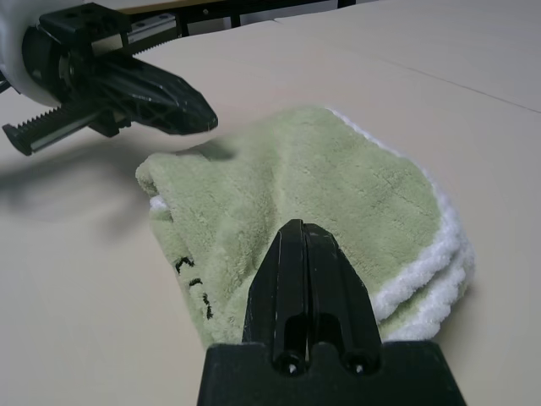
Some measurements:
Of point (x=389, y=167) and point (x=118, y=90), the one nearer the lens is point (x=389, y=167).
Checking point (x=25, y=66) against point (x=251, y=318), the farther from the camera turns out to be point (x=25, y=66).
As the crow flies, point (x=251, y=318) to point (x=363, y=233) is 8 centimeters.
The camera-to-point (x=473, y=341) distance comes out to 15 centimeters.
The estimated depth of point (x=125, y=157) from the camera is 28 centimeters.
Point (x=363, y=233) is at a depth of 14 centimeters.
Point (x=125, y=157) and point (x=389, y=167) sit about 22 centimeters from each other.
